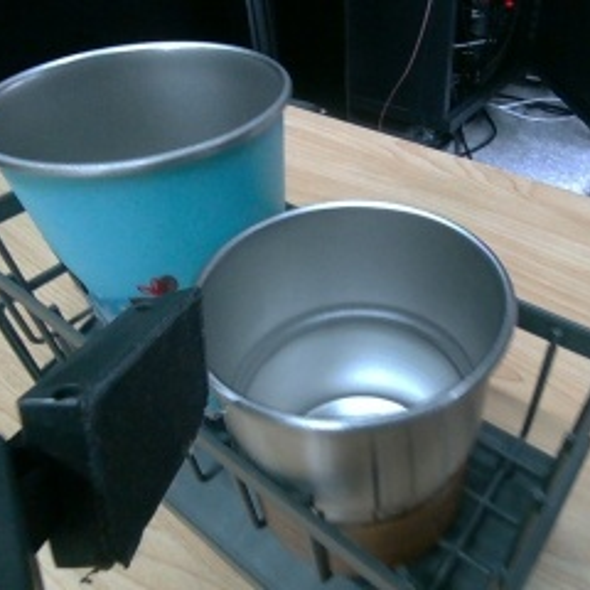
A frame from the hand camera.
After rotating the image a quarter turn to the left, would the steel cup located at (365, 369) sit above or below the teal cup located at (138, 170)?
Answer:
above
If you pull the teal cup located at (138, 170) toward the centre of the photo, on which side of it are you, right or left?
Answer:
right
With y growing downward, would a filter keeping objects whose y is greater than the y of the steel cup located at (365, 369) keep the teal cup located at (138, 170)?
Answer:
no
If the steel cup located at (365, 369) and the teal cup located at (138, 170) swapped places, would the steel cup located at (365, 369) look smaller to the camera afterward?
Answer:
no
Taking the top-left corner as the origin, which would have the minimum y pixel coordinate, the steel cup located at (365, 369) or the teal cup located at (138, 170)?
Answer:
the teal cup
